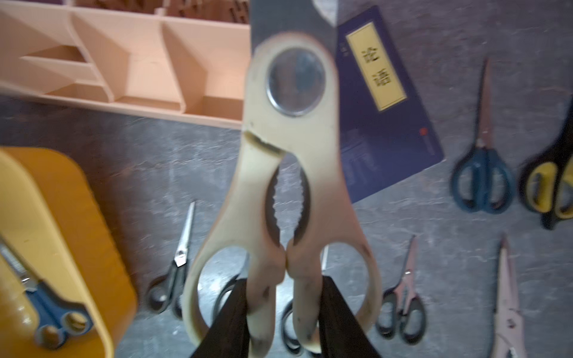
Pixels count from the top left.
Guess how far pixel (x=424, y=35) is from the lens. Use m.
0.240 meters.
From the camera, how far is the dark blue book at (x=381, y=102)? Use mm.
233 millimeters.
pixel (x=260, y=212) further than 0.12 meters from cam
Nope.
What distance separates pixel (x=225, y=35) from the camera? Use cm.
16.8 centimeters.
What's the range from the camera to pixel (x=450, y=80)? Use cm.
23.9 centimeters.
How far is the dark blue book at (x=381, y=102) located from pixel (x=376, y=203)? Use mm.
111 millimeters.
